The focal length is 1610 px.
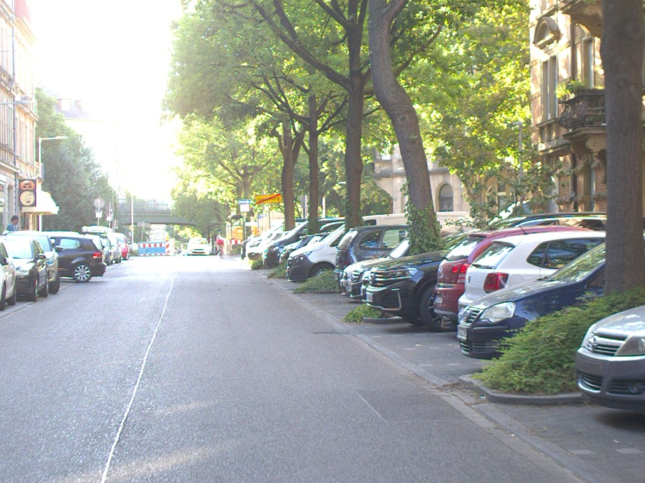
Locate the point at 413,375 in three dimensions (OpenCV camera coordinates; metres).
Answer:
(0.98, 1.44, 17.52)

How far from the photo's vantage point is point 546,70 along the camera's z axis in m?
51.4

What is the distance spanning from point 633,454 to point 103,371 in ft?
26.2

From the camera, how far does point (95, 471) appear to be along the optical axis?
1036cm

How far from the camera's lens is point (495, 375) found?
588 inches

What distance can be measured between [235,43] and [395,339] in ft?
85.2

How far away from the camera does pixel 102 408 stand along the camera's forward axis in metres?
14.0

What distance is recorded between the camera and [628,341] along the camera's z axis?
39.7 feet

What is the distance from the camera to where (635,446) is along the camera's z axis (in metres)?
11.6

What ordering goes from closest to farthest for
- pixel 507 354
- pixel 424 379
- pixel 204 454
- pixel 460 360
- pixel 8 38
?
pixel 204 454, pixel 507 354, pixel 424 379, pixel 460 360, pixel 8 38

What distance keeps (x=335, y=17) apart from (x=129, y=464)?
33.1 metres

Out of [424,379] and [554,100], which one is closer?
[424,379]

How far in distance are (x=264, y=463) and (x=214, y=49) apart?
1560 inches

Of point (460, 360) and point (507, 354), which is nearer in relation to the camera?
point (507, 354)

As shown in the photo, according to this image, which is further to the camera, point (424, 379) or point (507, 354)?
point (424, 379)

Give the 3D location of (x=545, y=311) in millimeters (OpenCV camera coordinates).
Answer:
(2257, 701, 16405)

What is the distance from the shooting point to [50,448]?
458 inches

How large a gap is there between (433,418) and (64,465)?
3.70 meters

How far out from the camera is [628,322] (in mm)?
12825

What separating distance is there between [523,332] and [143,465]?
6515 mm

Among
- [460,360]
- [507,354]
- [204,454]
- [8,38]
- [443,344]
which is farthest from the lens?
[8,38]

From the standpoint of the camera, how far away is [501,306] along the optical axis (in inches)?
664

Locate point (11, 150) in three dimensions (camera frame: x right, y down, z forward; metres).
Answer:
(-14.29, -4.19, 73.85)
